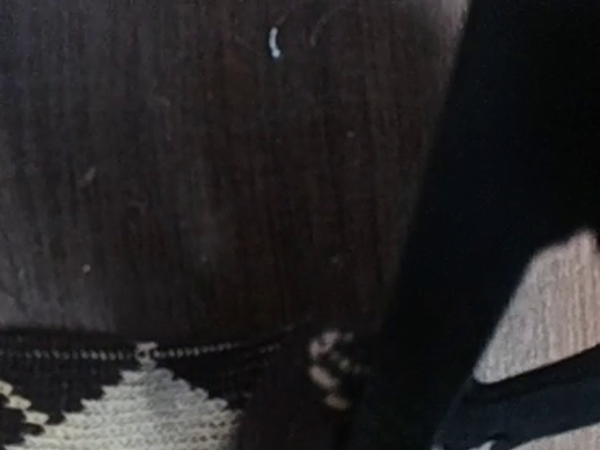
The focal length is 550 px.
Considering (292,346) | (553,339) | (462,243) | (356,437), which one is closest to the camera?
(462,243)

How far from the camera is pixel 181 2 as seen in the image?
8.2 centimetres

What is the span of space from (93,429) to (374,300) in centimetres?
5.6

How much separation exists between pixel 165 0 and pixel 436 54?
0.190ft

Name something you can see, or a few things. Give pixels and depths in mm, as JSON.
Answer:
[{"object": "dark wooden table", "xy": [126, 93], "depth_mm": 77}]

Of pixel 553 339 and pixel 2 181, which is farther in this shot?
pixel 553 339

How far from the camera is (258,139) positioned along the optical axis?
0.09 metres

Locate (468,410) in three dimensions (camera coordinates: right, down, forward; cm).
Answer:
(3.2, 3.4, 9.5)

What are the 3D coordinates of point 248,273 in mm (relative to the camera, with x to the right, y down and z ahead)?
(-8, 8, 87)

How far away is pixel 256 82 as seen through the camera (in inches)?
3.48

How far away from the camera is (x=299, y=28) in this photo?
3.65 inches

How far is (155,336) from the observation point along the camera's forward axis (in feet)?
0.26

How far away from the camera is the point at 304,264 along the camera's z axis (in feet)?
0.30

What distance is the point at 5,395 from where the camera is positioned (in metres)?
0.06

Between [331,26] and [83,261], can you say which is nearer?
[83,261]

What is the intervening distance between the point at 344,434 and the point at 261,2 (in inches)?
2.76

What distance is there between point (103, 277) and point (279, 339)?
31 mm

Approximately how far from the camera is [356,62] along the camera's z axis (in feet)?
0.33
